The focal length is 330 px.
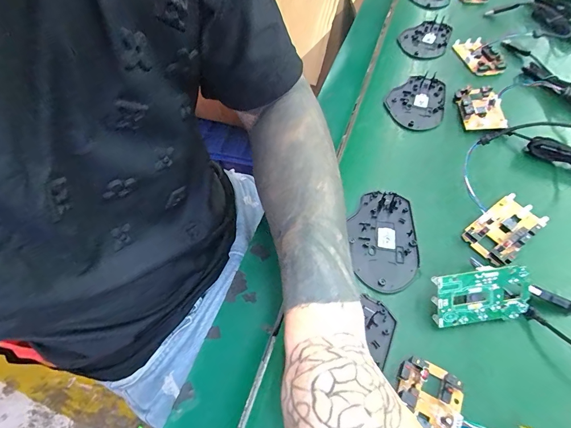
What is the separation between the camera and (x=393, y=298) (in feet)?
0.970

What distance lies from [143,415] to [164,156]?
35.0 centimetres

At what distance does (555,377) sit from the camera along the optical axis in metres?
0.270

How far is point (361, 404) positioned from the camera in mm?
187

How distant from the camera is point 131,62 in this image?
196mm

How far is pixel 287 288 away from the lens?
0.228 metres

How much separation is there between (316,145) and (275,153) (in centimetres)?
3.4

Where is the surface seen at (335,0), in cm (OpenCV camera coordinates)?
(9.4, -41.2, 63.2)

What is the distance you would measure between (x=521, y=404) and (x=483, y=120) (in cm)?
31.1

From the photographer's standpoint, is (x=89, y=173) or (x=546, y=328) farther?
(x=546, y=328)

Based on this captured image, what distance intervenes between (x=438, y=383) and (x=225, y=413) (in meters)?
0.167

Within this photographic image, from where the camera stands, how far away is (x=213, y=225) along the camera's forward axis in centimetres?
37.5

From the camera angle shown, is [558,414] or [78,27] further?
[558,414]

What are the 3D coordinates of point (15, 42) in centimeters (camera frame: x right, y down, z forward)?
(-12.7, -8.0, 14.6)

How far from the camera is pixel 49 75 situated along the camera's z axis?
0.541 feet

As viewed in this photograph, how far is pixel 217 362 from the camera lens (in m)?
0.258

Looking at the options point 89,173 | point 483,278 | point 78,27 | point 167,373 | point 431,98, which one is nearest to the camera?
point 78,27

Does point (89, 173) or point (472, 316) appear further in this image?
point (472, 316)

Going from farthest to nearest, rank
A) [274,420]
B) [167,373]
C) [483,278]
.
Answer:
[167,373] → [483,278] → [274,420]

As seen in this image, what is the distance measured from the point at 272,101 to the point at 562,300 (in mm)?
300

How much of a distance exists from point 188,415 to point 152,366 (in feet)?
0.556

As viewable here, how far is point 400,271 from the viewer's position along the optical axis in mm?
309

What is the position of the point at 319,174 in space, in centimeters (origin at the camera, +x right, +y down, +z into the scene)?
(2.6, -3.2, 26.2)
